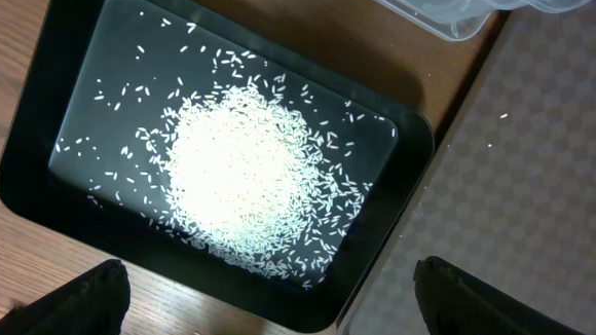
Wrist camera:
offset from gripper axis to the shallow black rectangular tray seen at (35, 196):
left 18 centimeters; down 7 centimeters
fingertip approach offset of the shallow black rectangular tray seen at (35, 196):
15 centimeters
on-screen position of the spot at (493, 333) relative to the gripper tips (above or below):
below
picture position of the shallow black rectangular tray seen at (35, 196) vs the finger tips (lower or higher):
higher
